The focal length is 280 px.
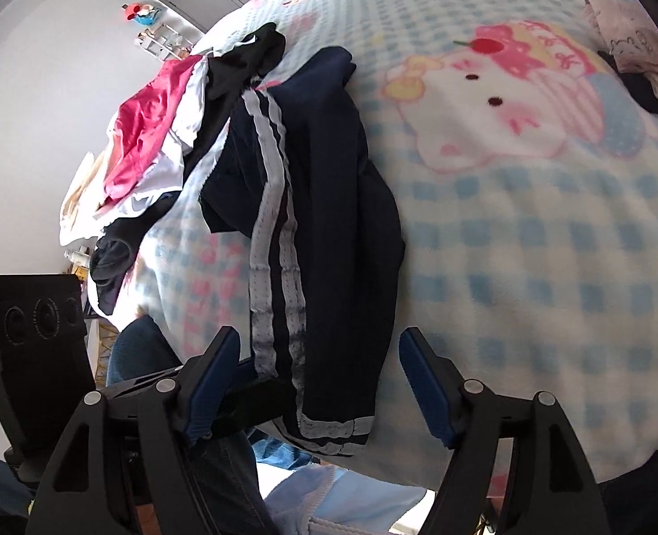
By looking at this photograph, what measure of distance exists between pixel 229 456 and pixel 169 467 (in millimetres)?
251

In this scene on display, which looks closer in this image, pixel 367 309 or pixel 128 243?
pixel 367 309

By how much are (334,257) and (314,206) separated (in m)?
0.026

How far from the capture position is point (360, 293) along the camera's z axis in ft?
0.419

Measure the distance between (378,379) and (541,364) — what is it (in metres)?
0.082

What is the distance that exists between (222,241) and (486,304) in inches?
8.52

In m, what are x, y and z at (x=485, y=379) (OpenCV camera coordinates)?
(0.070, 0.050, 0.101)

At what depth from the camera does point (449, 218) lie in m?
0.131

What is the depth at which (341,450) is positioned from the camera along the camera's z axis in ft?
0.392

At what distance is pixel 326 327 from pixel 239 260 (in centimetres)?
12.9

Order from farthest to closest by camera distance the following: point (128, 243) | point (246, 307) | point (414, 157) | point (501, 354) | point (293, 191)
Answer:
point (128, 243), point (246, 307), point (414, 157), point (293, 191), point (501, 354)

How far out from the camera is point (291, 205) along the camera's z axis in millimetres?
127

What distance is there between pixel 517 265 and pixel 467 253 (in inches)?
1.02

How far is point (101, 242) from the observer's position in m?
0.329

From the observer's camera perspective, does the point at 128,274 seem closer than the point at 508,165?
No

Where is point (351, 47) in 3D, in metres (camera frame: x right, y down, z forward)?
(0.031, -0.261, 0.251)

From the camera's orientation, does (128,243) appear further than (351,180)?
Yes

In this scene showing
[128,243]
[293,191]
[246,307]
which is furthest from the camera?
[128,243]

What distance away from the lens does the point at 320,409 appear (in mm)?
111

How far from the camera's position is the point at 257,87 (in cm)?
35.3

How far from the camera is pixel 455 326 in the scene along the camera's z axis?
11.6 cm

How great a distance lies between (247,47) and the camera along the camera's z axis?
335 millimetres

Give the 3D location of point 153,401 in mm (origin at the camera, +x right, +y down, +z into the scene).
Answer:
(-50, 39, 61)
